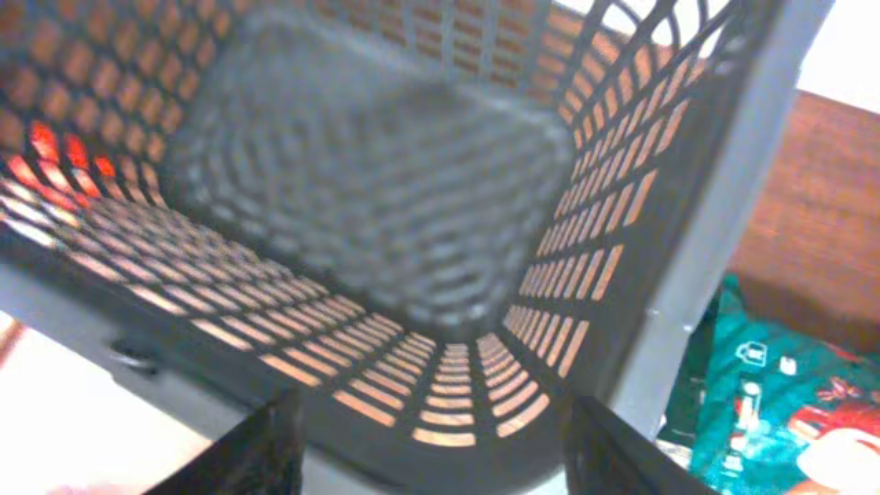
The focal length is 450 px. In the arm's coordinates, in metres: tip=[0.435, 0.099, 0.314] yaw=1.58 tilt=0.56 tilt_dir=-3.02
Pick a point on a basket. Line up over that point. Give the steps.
Basket: pixel (389, 204)
Spot straight below the gripper: (461, 328)
Offset right in the picture: about -0.066 m
Offset up in the picture: about 0.112 m
Picture right, in the arm's axes = (cos(yaw), sin(yaw)) = (cos(1.58), sin(1.58)) = (-0.009, 1.000)
Picture up, in the arm's axes = (-sin(yaw), cos(yaw)) = (-1.000, -0.009)
Move = offset right * picture right + offset up * picture up = -0.066 * (-0.009, 1.000) + 0.112 * (-1.000, -0.009) = (-0.111, -0.067) m
Target = tip + move = (0.435, 0.099) + (-0.111, -0.067) = (0.324, 0.032) m
Distance to move = sqrt((-0.111)^2 + (-0.067)^2) = 0.130 m
Already lined up (within 0.02 m)? 0.130 >= 0.02, so no
